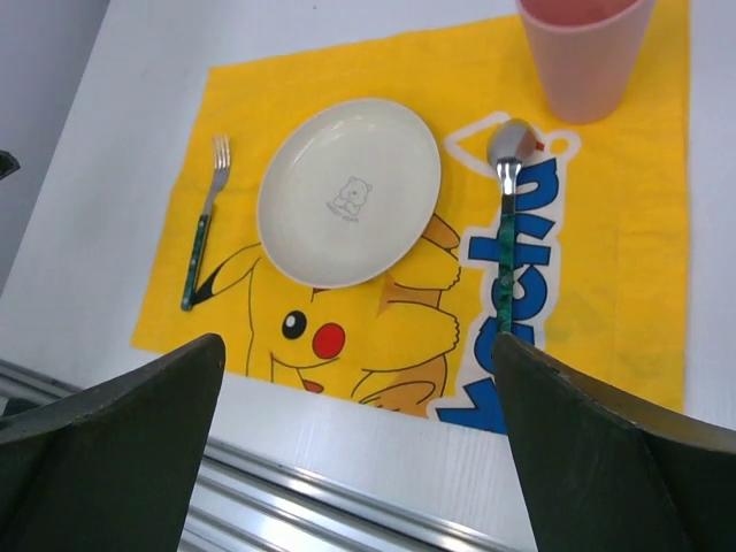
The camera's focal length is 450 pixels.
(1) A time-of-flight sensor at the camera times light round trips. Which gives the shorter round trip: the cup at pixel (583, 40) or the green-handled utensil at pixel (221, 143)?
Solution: the cup
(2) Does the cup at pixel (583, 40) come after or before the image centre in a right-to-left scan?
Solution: before
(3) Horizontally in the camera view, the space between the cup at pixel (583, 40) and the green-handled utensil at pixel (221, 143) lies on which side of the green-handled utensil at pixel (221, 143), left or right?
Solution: right
